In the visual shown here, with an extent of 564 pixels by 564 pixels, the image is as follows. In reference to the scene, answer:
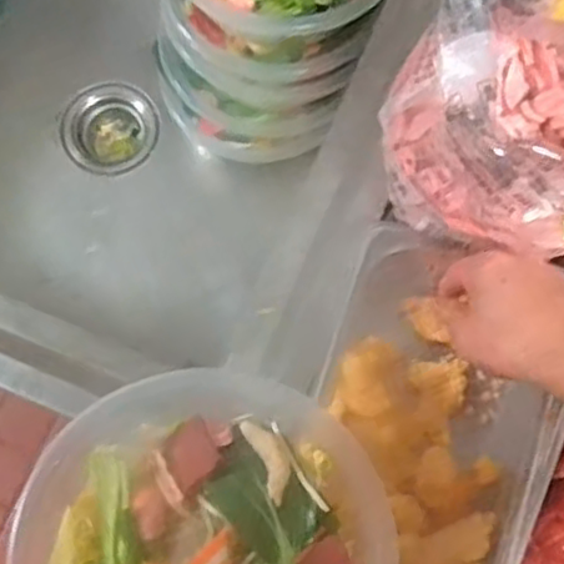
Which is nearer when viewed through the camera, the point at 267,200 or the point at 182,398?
the point at 182,398

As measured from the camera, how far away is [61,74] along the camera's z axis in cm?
110.8

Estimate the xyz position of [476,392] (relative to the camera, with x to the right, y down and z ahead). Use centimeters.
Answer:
(16.2, 9.2, 66.4)

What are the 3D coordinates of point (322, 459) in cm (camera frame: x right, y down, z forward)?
(2.5, 11.0, 48.7)

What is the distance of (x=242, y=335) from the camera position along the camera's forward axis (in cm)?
71.9

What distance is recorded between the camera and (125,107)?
1012 mm

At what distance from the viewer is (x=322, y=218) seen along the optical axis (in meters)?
0.688

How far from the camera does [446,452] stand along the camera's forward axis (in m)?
0.625

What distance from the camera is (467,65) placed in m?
0.519

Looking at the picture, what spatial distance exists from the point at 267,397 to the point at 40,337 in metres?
0.252

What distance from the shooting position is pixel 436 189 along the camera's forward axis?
57.4 cm

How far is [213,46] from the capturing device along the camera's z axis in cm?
80.7

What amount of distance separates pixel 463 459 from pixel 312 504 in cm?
19.2

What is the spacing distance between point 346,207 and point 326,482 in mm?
266

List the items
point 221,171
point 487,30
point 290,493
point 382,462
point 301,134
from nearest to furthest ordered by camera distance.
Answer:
point 290,493 < point 487,30 < point 382,462 < point 301,134 < point 221,171

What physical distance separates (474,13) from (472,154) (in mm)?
83

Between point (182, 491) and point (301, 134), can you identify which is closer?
point (182, 491)

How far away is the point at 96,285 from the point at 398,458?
0.455 m

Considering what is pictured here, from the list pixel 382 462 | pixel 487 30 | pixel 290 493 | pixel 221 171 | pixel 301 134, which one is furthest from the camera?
pixel 221 171

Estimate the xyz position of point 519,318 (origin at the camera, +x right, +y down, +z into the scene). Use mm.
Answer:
(153, 24, 519)

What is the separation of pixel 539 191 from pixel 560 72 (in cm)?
17.0

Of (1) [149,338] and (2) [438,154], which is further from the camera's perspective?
(1) [149,338]

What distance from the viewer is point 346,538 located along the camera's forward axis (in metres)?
0.485
